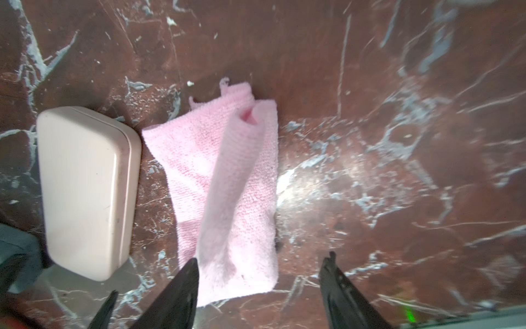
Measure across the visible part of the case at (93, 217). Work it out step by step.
Actual span ~ 16.6 cm
Endpoints: (87, 108), (98, 281)
Span in pixels = sqrt((98 - 87)**2 + (281 - 108)**2) = 173 px
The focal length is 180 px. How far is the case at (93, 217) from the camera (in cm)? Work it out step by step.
Distance from the camera = focal length * actual span / span in pixels = 180 * 16.6 / 173 = 17.3 cm
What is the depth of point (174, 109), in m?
0.155
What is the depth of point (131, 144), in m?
0.158
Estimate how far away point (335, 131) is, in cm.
14.4
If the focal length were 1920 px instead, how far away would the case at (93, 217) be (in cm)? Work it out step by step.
Distance from the camera = focal length * actual span / span in pixels = 1920 * 16.6 / 173 = 184.2 cm
